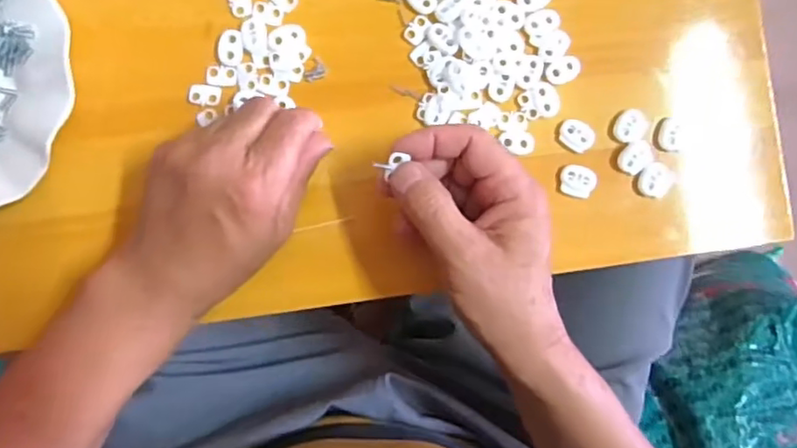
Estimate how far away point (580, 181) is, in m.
0.39
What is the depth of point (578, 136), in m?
0.40
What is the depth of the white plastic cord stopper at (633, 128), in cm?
40.0
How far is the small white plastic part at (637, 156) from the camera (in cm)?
39.8
